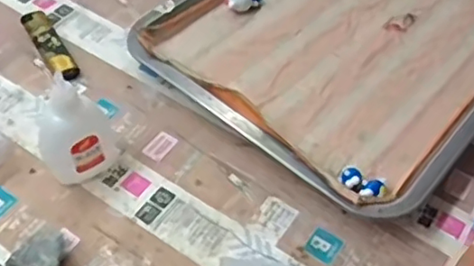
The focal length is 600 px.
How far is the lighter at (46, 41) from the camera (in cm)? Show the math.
Endpoints: (30, 12), (70, 81)
Actual size: about 6.5 cm
Apparent size = sqrt((70 - 30)^2 + (81 - 12)^2) = 80 px
Depth = focal length * actual size / apparent size = 600 * 6.5 / 80 = 48.8 cm
